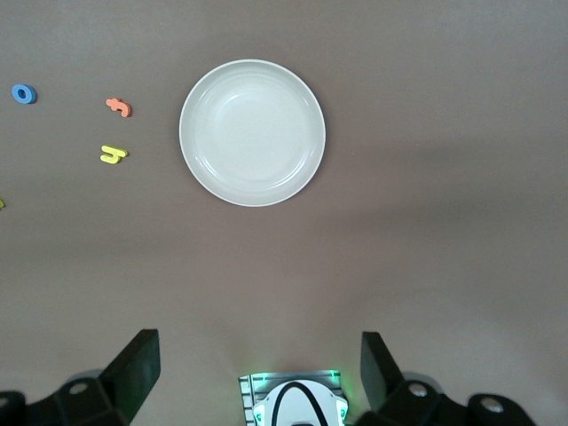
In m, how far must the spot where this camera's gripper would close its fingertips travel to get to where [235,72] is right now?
0.377

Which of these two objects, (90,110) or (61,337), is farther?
(61,337)

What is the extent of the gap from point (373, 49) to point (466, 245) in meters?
0.344

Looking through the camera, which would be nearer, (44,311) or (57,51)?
(57,51)

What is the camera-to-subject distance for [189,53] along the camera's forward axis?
1.472 feet

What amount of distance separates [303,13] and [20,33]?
363 millimetres

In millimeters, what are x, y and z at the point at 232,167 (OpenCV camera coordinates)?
(-79, -69, 504)

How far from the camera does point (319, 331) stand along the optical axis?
624 millimetres

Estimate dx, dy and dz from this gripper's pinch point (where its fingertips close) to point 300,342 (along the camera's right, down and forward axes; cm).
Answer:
(3.7, 17.6, 46.9)

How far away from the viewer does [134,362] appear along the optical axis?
0.125 meters

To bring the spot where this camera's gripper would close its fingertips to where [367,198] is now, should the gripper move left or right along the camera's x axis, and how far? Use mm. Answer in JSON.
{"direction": "right", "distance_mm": 136}

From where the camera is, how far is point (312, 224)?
54.4 cm

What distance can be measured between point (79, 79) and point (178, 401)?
60.7 cm

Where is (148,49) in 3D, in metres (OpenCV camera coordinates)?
(-0.180, -0.216, 0.446)

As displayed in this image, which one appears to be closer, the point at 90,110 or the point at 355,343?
the point at 90,110

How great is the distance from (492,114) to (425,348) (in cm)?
42.7

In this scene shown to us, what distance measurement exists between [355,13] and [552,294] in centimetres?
57.6

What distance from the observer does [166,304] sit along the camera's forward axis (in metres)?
0.598

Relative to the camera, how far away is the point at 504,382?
681 millimetres

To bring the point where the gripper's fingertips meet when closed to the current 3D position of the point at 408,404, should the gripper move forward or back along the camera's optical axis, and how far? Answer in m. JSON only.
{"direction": "back", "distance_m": 0.065}

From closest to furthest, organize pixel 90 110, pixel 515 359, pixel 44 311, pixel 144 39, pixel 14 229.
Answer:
1. pixel 144 39
2. pixel 90 110
3. pixel 14 229
4. pixel 44 311
5. pixel 515 359

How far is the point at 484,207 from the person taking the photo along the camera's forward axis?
1.762ft

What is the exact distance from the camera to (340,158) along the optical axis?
50.4cm

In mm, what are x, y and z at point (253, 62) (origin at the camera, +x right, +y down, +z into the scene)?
(-42, -193, 435)

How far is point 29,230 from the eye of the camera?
540mm

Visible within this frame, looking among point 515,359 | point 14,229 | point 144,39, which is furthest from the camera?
point 515,359

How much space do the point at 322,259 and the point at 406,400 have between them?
1.539 ft
